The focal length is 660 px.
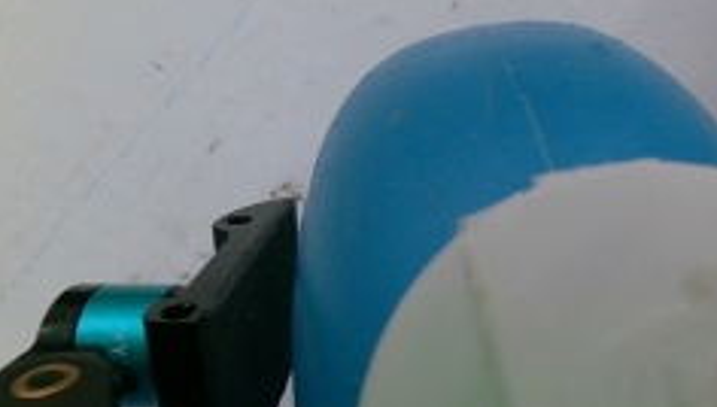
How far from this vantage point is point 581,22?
236mm

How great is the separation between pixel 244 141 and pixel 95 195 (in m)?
0.056

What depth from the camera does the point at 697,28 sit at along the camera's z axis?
228 millimetres

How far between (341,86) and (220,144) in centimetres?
4.8

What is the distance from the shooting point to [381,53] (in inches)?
9.65

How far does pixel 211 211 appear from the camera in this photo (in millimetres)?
240

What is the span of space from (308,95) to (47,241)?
0.105 metres

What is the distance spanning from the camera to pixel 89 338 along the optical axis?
97 mm

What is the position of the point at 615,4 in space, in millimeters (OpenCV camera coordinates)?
(95, -73, 236)

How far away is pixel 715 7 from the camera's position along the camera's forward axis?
23.0 centimetres

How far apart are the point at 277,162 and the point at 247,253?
12.8 cm

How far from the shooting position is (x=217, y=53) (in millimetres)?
255

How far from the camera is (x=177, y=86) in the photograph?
25.4 centimetres

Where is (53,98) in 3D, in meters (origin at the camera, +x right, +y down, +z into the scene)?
(-0.112, -0.038, 0.261)

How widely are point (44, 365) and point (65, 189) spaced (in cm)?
17.8

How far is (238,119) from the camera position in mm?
247

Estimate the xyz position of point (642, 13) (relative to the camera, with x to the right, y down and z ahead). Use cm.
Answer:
(10.4, -7.0, 23.3)
